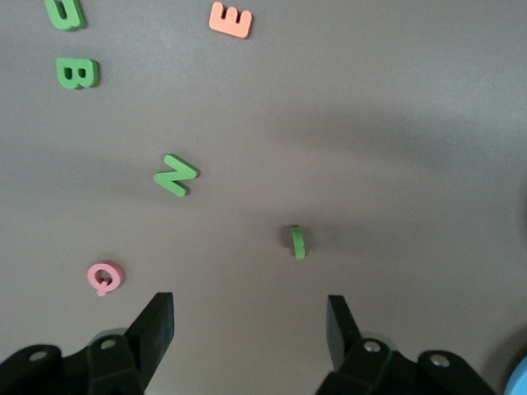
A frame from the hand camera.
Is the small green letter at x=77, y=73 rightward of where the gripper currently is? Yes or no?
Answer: no
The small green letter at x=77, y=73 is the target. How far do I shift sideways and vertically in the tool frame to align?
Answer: 152 mm left, 148 mm up
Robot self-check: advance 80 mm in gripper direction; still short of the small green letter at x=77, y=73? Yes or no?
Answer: yes
